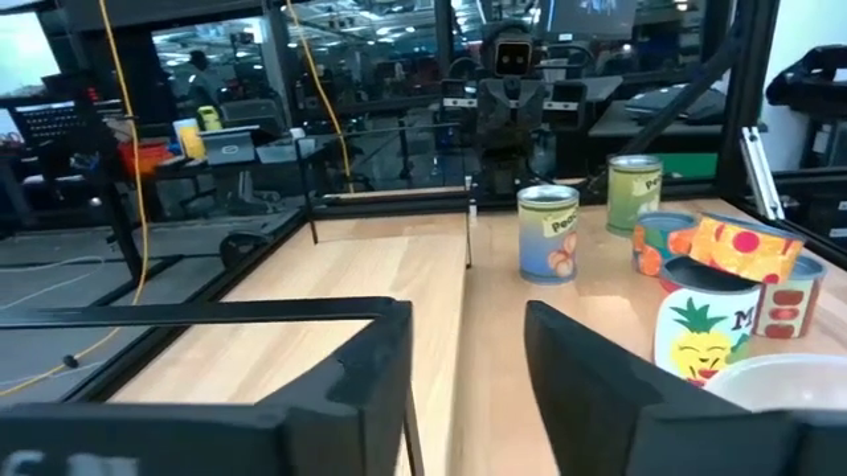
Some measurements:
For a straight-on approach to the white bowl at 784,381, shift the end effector 21.2 cm right and 11.7 cm down.
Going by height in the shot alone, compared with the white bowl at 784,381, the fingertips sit higher.
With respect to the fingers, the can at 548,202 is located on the right.
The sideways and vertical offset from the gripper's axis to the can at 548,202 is 11.6 cm right and 5.9 cm down.
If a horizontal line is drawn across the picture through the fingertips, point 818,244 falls above it.
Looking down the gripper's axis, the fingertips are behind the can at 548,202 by 34.2 cm.
